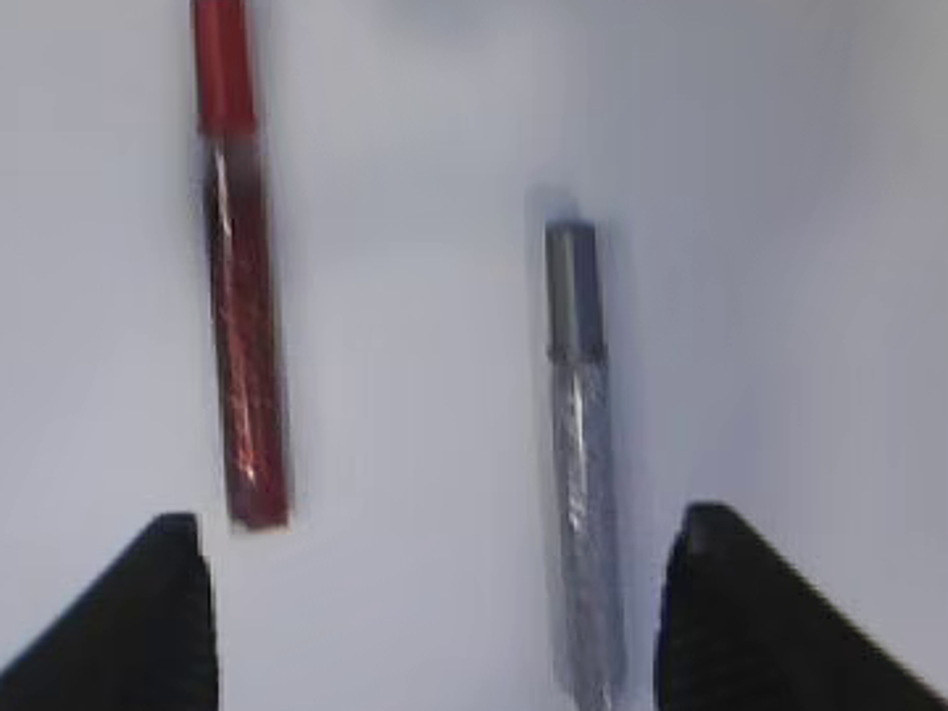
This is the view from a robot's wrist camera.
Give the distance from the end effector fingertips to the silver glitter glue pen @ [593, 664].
8.2 inches
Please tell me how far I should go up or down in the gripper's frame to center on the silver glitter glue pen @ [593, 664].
down 5.6 inches
